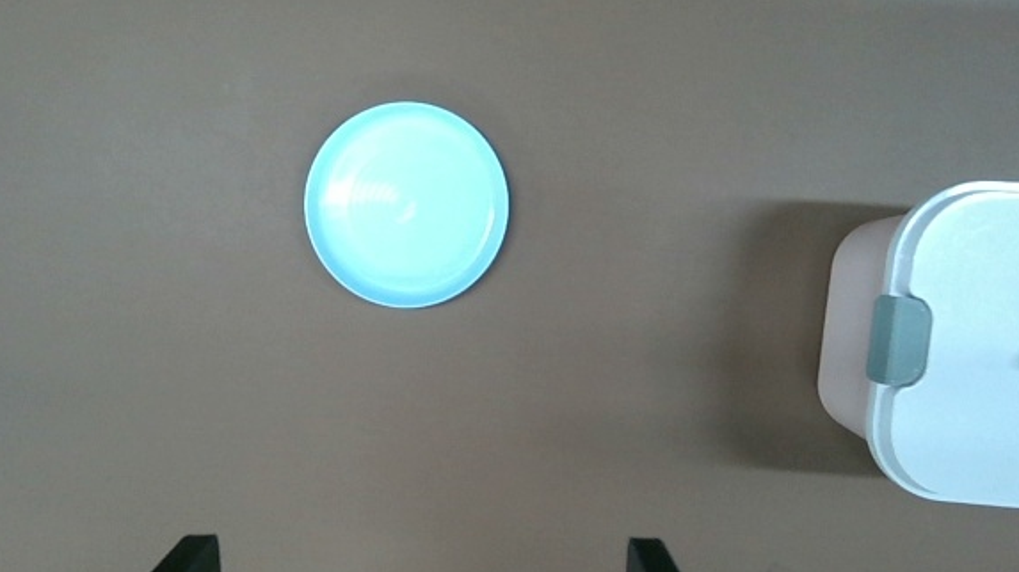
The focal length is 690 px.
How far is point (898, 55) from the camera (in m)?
0.62
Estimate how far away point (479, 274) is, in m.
0.64
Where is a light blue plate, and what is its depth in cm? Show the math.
Position in the image: (408, 189)
Opposite edges: (406, 103), (406, 308)
Size in pixels = 308 - 103 = 205 px
Actual size: about 18.5 cm
Depth = focal length * actual size / size in pixels = 690 * 18.5 / 205 = 62.3 cm
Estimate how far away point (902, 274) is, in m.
0.50
